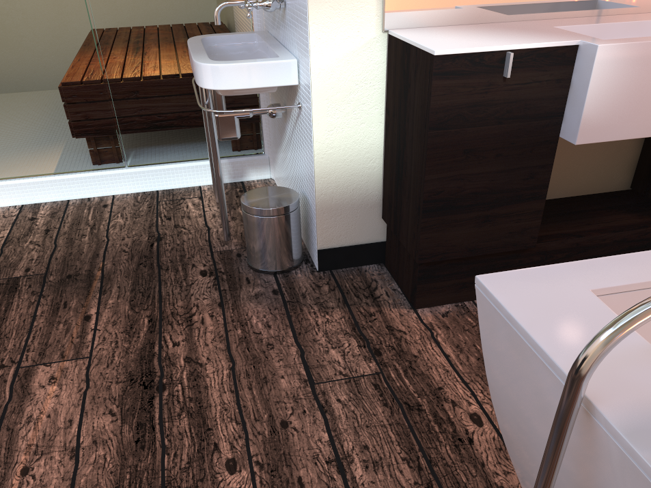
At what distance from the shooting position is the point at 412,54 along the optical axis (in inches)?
68.1

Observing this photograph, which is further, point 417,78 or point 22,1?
point 22,1

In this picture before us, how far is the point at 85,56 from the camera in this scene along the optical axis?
2.69 metres

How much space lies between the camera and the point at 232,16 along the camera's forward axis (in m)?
2.76

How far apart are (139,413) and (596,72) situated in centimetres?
154

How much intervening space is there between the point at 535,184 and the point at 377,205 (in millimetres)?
573

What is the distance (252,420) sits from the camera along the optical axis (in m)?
1.62

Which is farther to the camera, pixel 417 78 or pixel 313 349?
pixel 313 349

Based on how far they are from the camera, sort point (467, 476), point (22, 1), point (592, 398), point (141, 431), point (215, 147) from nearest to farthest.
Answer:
point (592, 398), point (467, 476), point (141, 431), point (215, 147), point (22, 1)

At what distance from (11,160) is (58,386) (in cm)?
151

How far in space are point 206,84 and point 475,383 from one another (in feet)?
4.23

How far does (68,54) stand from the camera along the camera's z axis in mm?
2670

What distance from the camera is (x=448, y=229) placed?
188 cm

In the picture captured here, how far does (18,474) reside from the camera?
1474mm

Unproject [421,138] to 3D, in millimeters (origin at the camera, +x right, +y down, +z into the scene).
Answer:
(273, -302, 1744)

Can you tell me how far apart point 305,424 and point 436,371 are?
43 centimetres

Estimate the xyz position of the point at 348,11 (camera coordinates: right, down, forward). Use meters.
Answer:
(0.07, -0.70, 1.85)

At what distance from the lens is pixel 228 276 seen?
2.28m

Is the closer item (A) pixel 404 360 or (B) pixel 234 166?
(A) pixel 404 360

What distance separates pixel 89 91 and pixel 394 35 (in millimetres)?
1573

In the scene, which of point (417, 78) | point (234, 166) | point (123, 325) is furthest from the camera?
point (234, 166)

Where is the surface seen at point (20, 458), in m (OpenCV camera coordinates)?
(-0.78, 0.55, 1.51)

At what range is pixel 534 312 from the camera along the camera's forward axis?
87cm
